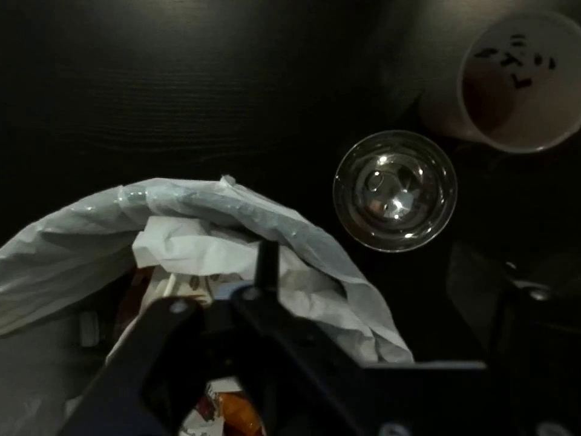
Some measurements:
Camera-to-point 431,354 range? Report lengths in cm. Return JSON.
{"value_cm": 52.1}
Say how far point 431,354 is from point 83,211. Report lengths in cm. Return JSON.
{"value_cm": 43.1}
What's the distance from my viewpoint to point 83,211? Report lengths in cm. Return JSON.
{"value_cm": 22.7}
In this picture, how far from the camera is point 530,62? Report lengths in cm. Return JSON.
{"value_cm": 36.6}
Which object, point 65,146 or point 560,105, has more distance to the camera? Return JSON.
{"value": "point 65,146"}
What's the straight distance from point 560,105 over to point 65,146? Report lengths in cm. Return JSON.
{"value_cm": 48.2}
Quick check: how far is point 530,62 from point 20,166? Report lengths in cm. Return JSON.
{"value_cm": 52.3}
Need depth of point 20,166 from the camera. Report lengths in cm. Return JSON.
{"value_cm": 49.8}
